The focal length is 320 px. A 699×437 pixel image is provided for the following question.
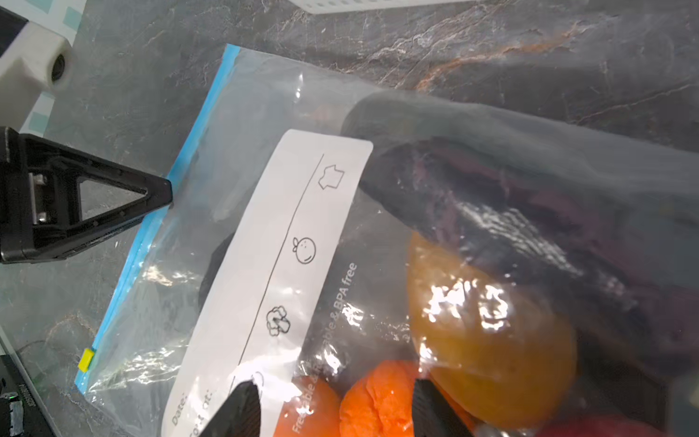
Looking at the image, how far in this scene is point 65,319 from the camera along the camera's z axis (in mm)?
358

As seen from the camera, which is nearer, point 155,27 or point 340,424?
point 340,424

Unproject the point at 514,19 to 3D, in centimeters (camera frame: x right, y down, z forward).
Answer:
(9.3, -10.5, 18.4)

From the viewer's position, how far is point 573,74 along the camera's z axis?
166mm

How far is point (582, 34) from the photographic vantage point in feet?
0.551

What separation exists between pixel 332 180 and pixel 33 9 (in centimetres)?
66.9

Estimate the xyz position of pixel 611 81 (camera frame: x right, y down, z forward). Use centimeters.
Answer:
(12.6, -6.2, 15.9)

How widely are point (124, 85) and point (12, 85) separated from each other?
0.766 feet

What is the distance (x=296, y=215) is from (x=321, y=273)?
0.032m

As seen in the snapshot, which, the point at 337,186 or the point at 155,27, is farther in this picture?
the point at 155,27

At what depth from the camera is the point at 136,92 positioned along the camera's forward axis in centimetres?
36.6

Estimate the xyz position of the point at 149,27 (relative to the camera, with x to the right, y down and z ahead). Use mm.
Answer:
(-245, -218, 377)

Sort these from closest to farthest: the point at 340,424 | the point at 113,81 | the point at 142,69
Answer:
the point at 340,424
the point at 142,69
the point at 113,81

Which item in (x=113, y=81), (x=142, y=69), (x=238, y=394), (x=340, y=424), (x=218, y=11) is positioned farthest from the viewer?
(x=113, y=81)

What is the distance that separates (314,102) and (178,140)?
0.537ft

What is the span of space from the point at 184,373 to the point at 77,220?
0.122 m

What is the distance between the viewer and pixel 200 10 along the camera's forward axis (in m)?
0.330

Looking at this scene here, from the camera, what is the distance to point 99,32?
1.456 ft

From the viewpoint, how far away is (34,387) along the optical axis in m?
0.364

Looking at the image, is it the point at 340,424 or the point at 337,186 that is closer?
the point at 340,424

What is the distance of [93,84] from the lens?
424mm

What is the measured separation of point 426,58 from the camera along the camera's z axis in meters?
0.204
